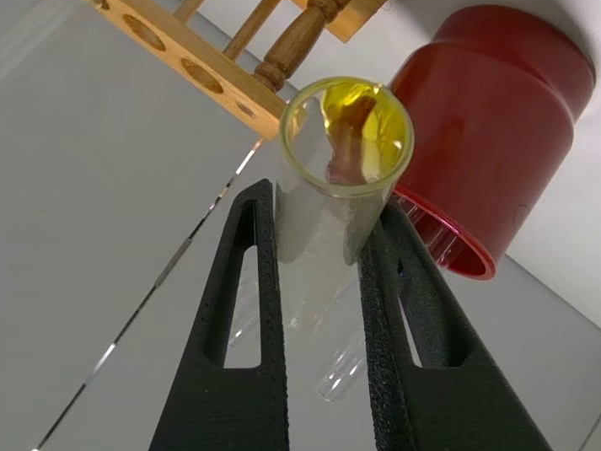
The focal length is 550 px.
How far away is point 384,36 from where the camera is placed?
290mm

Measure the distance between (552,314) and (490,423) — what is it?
0.487 metres

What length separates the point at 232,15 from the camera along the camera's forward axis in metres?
0.388

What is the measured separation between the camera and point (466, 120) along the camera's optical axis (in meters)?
0.202

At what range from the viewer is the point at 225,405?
7.7cm

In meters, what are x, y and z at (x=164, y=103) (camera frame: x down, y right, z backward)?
(-0.096, -0.107, -0.422)

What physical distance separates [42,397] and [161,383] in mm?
91

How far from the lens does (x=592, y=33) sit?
0.664ft

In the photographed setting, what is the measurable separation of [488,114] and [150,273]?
11.85 inches

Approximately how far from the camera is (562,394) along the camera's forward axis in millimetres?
520

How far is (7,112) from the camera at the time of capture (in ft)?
1.296

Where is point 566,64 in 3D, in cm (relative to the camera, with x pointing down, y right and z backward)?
(-6.1, 10.0, -20.9)

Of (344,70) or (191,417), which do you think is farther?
(344,70)

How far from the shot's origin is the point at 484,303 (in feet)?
1.623

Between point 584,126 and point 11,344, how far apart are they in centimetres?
40.5

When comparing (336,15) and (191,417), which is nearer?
(191,417)

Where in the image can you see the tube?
[345,126]

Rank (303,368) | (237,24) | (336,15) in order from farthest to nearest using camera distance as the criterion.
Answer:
(303,368)
(237,24)
(336,15)
